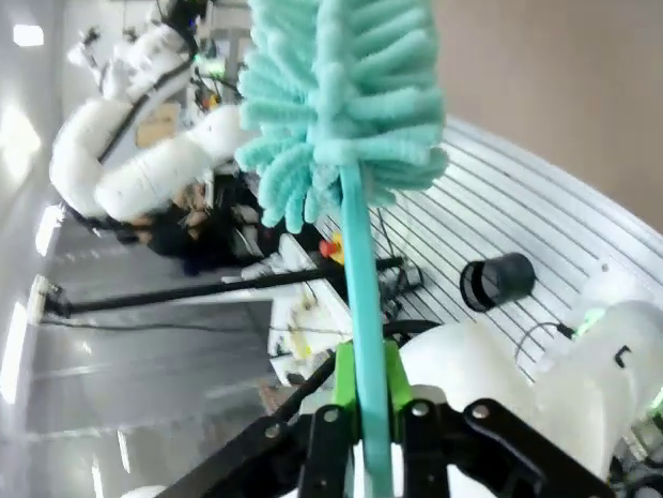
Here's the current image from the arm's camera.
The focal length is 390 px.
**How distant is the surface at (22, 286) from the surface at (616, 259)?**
Around 424.4 cm, point to point.

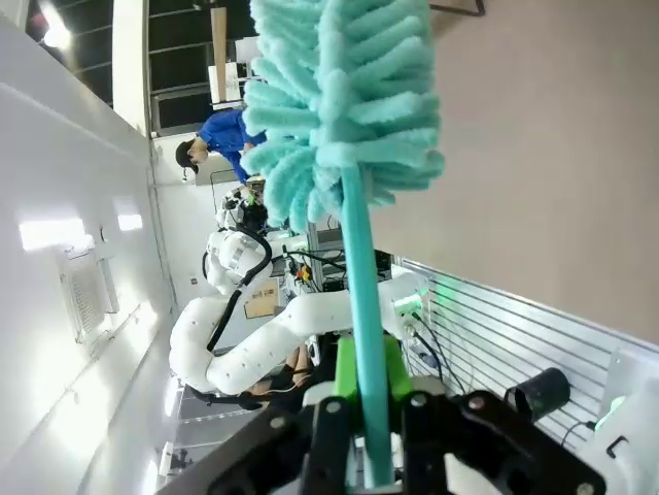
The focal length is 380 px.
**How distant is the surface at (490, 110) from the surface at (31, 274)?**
Around 257.4 cm, point to point.

